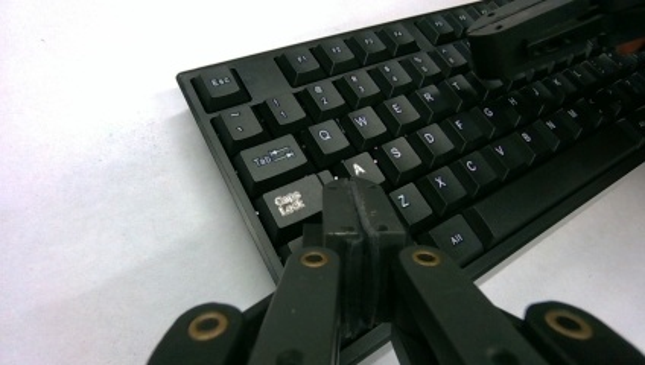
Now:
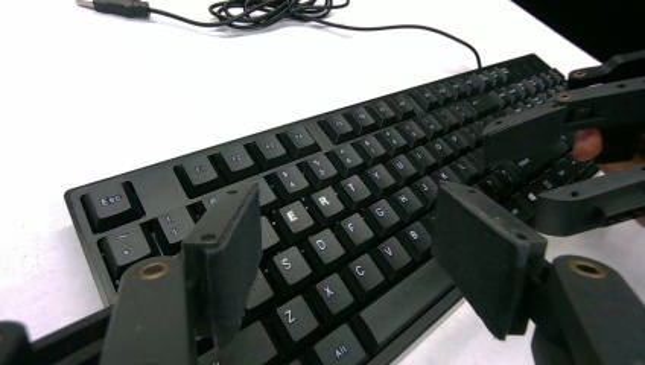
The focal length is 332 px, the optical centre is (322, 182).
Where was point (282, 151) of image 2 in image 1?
[382, 46]
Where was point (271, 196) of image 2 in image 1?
[375, 88]
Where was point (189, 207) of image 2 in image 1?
[295, 94]
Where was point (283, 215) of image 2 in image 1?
[388, 107]
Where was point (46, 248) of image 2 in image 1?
[160, 132]
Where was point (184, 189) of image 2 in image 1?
[287, 79]
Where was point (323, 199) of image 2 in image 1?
[427, 96]
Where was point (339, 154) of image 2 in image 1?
[441, 53]
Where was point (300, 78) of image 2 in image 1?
out of view
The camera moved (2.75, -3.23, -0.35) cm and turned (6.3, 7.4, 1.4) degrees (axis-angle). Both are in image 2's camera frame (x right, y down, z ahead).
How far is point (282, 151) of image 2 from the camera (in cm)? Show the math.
In image 1: (382, 46)
Lens distortion: small
Corrected for the turn = (382, 46) rotated by (-6.3, -7.4, -1.4) degrees = (334, 88)
Parallax in y = 88 - 151 = -63 px
Pixels from centre = 88 - 182 = -94 px
Depth = (focal length × move down - pixels from centre × move ahead) / parallax = (332 × (-3.23) - (-94) × (-0.35)) / (-63) = (-1072.36 - 32.9) / (-63) = -1105.26 / (-63) = 17.5 cm
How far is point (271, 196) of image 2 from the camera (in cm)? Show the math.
In image 1: (375, 88)
Lens distortion: small
Corrected for the turn = (375, 88) rotated by (-6.3, -7.4, -1.4) degrees = (329, 127)
Parallax in y = 127 - 196 = -69 px
Pixels from centre = 127 - 182 = -55 px
Depth = (focal length × move down - pixels from centre × move ahead) / parallax = (332 × (-3.23) - (-55) × (-0.35)) / (-69) = (-1072.36 - 19.25) / (-69) = -1091.61 / (-69) = 15.8 cm
